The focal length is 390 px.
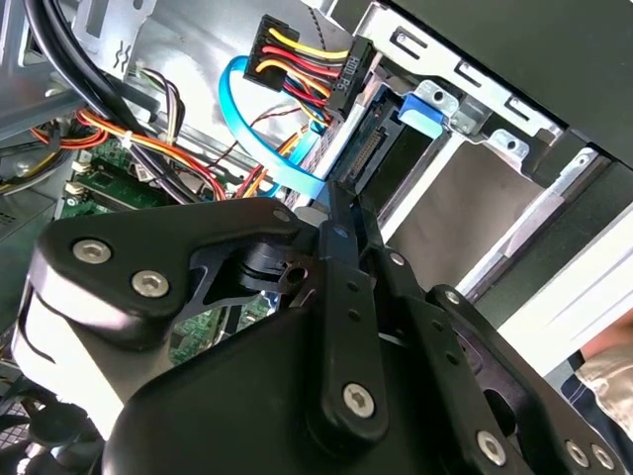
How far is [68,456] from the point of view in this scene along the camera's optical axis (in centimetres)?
30.8

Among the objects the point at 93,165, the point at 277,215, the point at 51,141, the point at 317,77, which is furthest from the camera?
the point at 93,165

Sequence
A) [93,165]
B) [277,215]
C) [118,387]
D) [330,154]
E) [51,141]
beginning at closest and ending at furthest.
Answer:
[118,387] < [277,215] < [330,154] < [51,141] < [93,165]

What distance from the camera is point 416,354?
0.283 feet

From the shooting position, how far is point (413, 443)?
0.07 meters

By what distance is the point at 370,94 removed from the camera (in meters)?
0.16

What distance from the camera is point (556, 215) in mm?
153

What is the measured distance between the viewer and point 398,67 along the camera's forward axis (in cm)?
14.2

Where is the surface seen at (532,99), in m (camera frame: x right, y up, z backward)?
(0.074, 0.046, -0.132)

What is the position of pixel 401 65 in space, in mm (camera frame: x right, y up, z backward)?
(31, 62, -141)

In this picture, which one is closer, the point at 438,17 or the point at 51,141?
the point at 438,17

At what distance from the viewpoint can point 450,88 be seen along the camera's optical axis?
14.3 centimetres

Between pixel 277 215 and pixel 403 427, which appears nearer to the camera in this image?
pixel 403 427

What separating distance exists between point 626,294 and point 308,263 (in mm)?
420

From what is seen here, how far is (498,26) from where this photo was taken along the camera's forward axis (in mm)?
119

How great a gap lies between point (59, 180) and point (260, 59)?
0.27 m

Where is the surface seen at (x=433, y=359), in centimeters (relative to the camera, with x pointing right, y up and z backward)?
(2.5, -2.6, -8.2)

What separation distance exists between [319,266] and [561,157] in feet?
0.35

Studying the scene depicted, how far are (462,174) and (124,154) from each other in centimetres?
25.4

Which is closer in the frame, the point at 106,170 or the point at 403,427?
the point at 403,427

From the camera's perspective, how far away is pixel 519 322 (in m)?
0.41

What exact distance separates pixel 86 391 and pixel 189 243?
33 millimetres

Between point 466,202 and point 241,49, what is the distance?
0.624 ft
